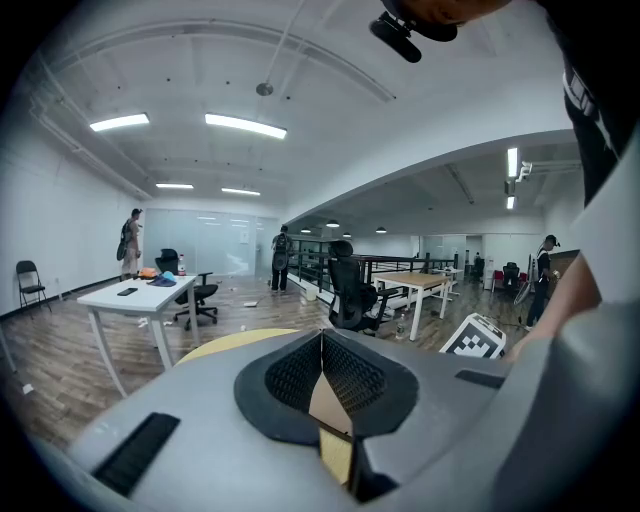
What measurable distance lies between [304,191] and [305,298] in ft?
9.516

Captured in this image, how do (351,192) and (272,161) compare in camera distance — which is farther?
(272,161)

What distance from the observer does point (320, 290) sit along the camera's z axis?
3411 millimetres

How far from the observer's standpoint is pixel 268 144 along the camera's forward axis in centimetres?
311.0

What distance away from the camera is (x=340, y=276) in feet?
4.749

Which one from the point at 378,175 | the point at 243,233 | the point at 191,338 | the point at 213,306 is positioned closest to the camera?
the point at 191,338

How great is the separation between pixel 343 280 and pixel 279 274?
2.619 metres

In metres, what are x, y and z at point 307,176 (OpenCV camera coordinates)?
(-0.387, -2.244, 3.943)

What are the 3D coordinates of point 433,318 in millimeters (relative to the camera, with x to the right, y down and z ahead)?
(1951, 1085, 2170)

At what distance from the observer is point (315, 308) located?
265.3 cm

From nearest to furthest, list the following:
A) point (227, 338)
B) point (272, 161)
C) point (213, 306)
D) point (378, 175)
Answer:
point (227, 338) < point (378, 175) < point (213, 306) < point (272, 161)

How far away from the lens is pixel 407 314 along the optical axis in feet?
7.925

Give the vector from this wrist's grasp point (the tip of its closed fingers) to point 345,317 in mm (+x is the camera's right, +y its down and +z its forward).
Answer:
(212, 506, 1203)

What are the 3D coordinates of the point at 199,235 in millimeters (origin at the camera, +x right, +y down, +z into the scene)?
(-4214, -722, 4387)

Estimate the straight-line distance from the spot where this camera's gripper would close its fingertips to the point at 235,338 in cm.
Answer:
60.2

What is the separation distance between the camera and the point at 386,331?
1.914 meters

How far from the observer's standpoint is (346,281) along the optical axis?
135.4cm

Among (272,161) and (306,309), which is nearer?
(306,309)

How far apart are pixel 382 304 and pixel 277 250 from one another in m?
2.842

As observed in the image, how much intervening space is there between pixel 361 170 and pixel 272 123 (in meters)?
2.132

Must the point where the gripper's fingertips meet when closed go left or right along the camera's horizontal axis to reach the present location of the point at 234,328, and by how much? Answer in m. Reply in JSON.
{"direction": "left", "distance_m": 1.144}

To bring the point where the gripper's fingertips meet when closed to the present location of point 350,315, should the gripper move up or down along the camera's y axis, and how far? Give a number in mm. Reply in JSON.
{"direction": "down", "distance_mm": 490}

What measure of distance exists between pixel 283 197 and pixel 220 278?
12.629ft

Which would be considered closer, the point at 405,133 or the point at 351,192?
the point at 405,133

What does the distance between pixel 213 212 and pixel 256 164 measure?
7.568 feet

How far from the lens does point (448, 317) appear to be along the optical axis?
212.7cm

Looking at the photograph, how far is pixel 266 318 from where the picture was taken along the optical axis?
6.992 ft
